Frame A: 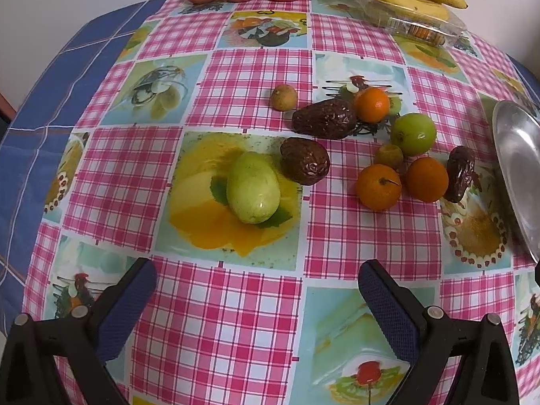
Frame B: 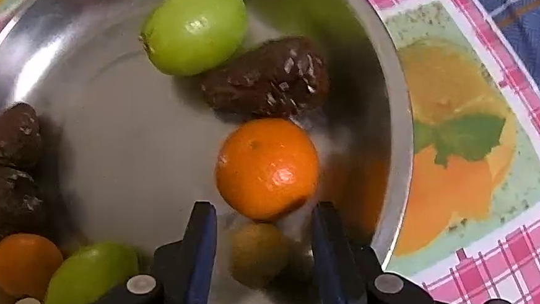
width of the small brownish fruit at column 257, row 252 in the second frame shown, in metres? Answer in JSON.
{"result_m": 0.022}

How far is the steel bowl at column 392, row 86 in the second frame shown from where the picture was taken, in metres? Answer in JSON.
{"result_m": 0.131}

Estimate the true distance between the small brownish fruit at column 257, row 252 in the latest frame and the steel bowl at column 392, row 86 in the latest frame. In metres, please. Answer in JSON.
{"result_m": 0.076}

